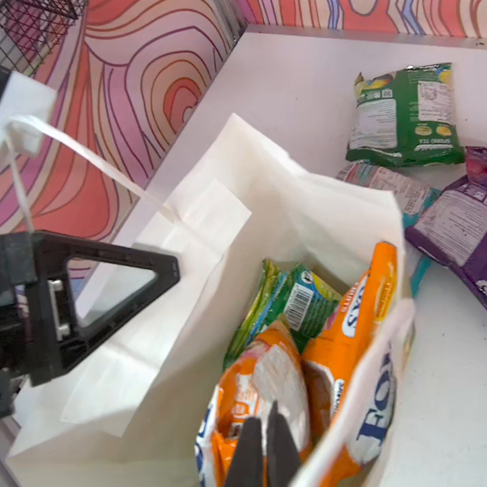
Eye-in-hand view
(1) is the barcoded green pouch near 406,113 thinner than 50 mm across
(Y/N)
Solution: N.
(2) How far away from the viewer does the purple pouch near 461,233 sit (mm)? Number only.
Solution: 363
